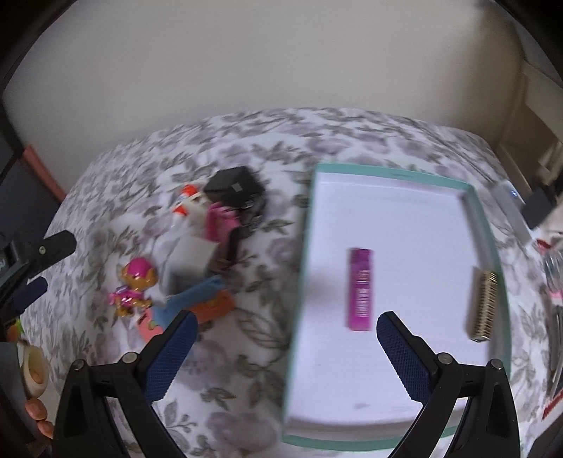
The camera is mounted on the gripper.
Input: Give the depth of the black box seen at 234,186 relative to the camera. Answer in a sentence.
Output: From the lens, the black box seen at 234,186 is about 213 mm away.
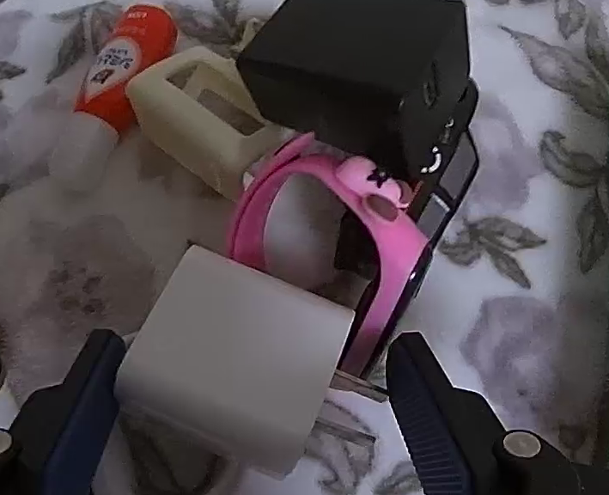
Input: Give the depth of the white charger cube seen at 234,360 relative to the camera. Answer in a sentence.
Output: From the lens, the white charger cube seen at 234,360 is about 104 mm away.
